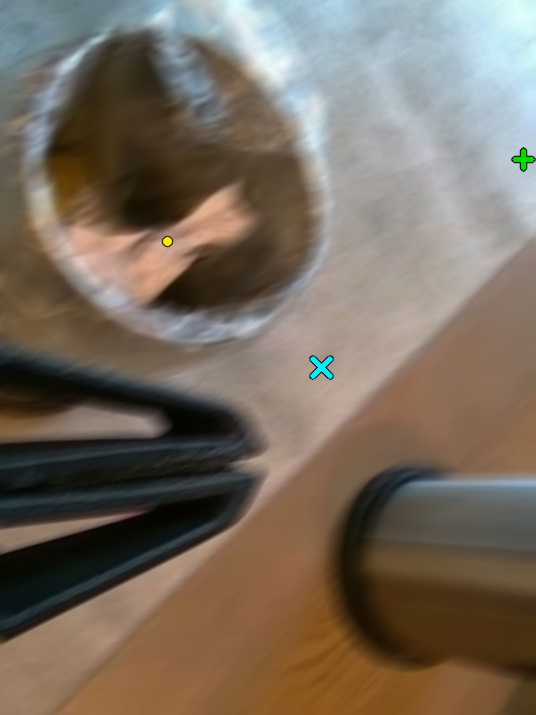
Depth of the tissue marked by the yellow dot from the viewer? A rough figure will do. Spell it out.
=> Five hundred eighty millimetres.
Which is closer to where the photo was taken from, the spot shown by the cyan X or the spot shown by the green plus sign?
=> The spot shown by the cyan X.
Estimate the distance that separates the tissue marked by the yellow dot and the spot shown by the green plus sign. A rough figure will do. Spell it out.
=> Seven hundred forty-five millimetres.
